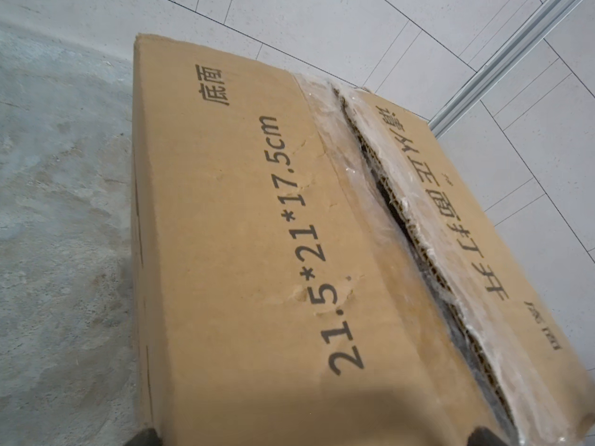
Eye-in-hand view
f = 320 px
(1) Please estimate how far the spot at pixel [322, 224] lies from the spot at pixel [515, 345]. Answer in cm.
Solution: about 9.5 centimeters
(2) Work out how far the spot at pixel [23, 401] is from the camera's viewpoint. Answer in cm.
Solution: about 19.8 centimeters
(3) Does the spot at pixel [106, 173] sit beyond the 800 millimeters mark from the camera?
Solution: nope
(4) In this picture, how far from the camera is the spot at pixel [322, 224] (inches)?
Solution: about 5.0 inches
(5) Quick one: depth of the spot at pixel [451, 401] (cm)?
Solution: about 9.9 centimeters
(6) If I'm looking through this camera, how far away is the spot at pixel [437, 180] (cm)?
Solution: about 18.9 centimeters
